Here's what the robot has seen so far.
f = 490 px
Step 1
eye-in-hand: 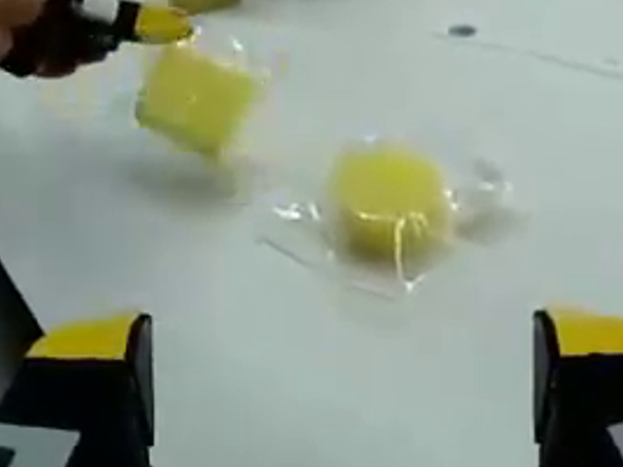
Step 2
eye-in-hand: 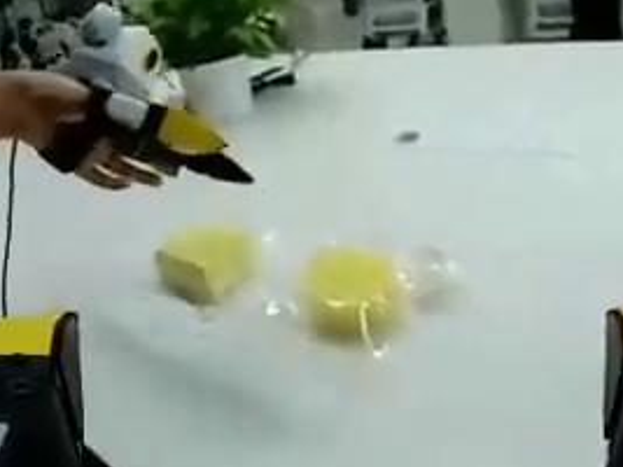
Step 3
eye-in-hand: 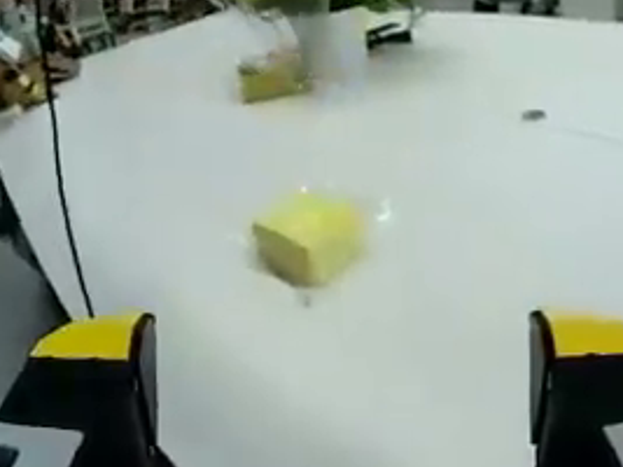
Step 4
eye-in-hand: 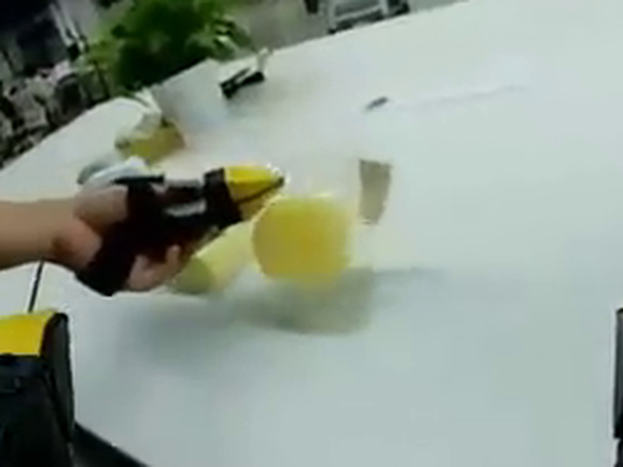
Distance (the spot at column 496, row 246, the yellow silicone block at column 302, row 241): 6in
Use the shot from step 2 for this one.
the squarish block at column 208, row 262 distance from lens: 19in
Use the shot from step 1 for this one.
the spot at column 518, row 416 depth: 9in
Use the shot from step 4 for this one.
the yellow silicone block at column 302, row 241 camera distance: 15in
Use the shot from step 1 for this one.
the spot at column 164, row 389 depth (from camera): 11in
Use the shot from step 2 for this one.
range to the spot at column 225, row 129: 37in
